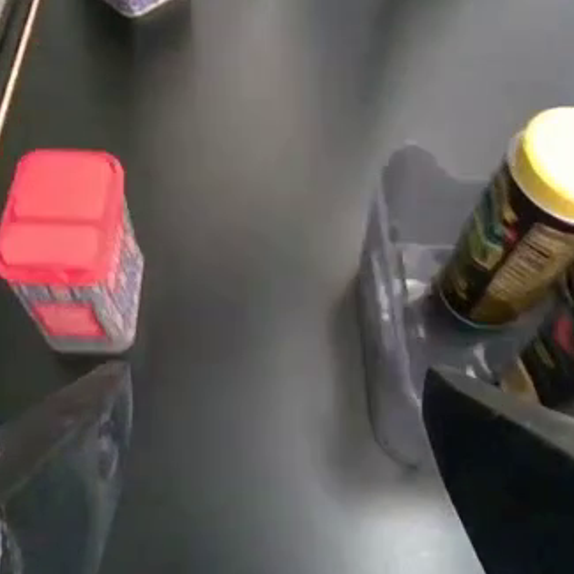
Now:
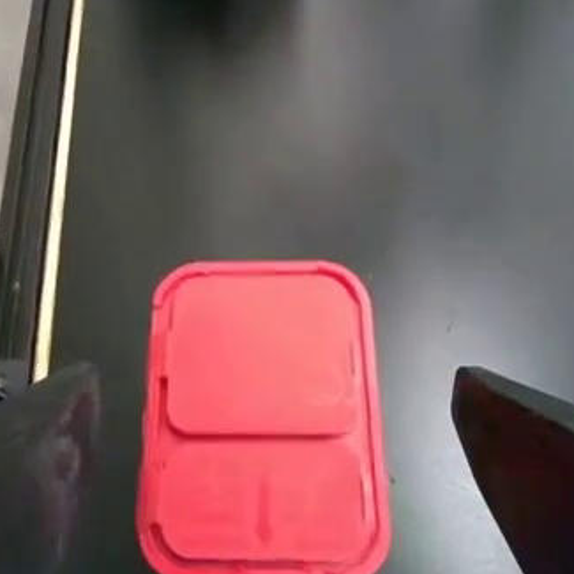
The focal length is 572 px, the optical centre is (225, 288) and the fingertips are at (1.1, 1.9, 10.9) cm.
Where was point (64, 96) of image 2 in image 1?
[11, 75]
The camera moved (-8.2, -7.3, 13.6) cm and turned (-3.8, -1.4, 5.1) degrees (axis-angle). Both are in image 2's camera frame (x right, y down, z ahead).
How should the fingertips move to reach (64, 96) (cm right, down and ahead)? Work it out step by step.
In image 1: (11, 75)
Lens distortion: small
With the camera's turn undone = (11, 75) rotated by (3.8, 1.4, -5.1) degrees = (1, 53)
Shift in x = 1 − 64 = -63 px
Pixels from centre = 1 − 225 = -224 px
Depth = (focal length × move right − pixels from centre × move ahead) / shift = (572 × (-8.2) − (-224) × 13.6) / (-63) = (-4690.4 − (-3046.4)) / (-63) = -1644 / (-63) = 26.1 cm
Right of the camera = (x − centre x) × depth / focal length = (64 − 225) × 26.1 / 572 = -7.3 cm
Down from the camera = (y − centre y) × depth / focal length = (96 − 288) × 26.1 / 572 = -8.8 cm
From the fingertips = (right, down, depth) − fingertips = (-7.3, -8.8, 26.1) − (1.1, 1.9, 10.9) = (-8.4, -10.7, 15.2) cm
Between the fingers? no
